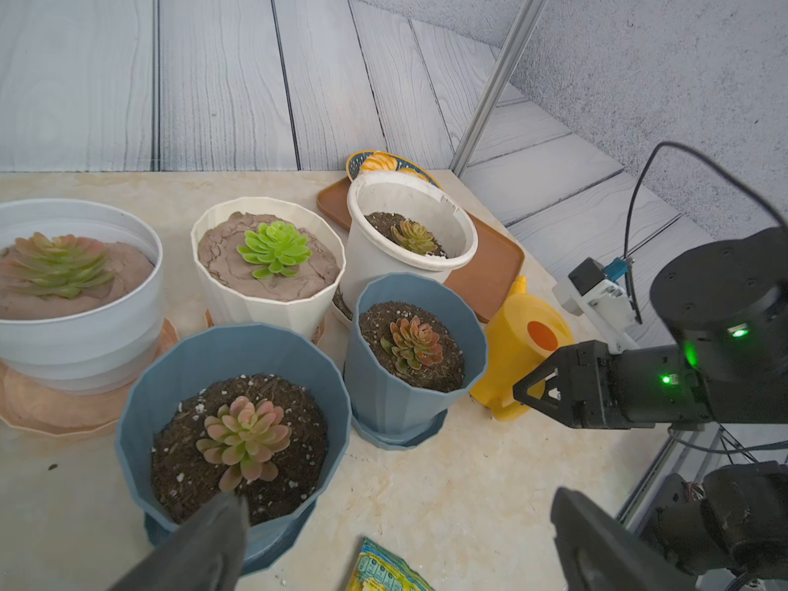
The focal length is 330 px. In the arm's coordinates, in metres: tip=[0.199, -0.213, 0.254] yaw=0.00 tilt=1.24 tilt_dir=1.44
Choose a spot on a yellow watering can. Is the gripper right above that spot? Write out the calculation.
Yellow watering can: pixel (520, 337)
Spot straight below the gripper: (282, 589)
Gap right in the image ≈ 0.197 m
Gap up in the image ≈ 0.201 m
Image right, in the arm's axes = (cos(yaw), sin(yaw)) = (cos(0.00), sin(0.00)) = (1.000, 0.000)
Image up, in the arm's axes = (-sin(yaw), cos(yaw)) = (0.000, 1.000)
Move = gap right × image right + gap up × image up = 0.197 × (1.000, 0.000) + 0.201 × (0.000, 1.000) = (0.197, 0.201) m
New position = tip + move = (0.199, -0.213) + (0.197, 0.201) = (0.396, -0.012) m
Length of the move = √(0.197² + 0.201²) = 0.281 m
Lined up (within 0.02 m)? 0.281 ≥ 0.02, so no
